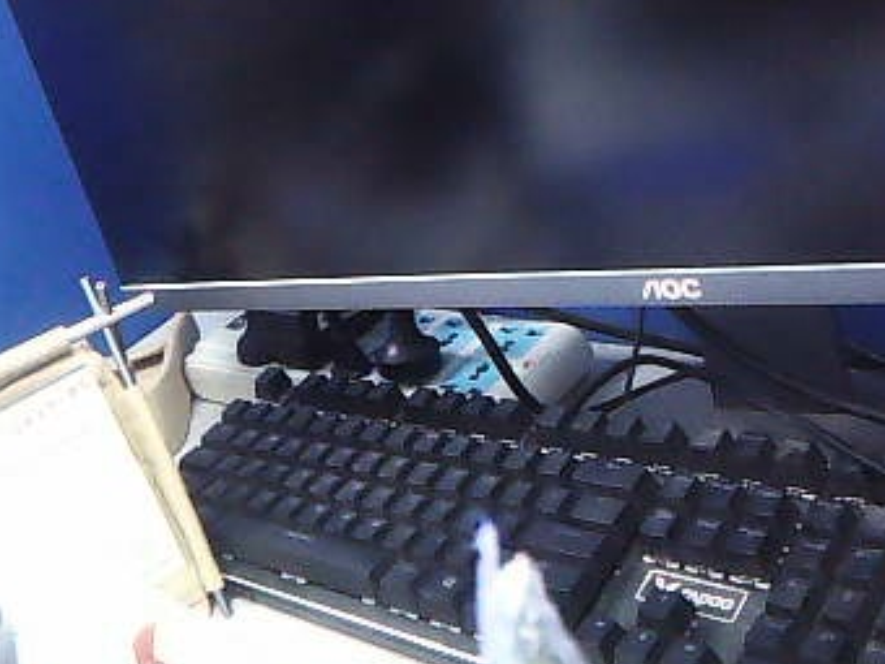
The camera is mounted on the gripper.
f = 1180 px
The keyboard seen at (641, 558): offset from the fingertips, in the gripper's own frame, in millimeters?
You'd move 114 millimeters to the right, 304 millimeters down and 264 millimeters forward.
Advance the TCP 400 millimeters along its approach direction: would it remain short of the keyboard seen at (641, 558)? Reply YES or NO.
NO.
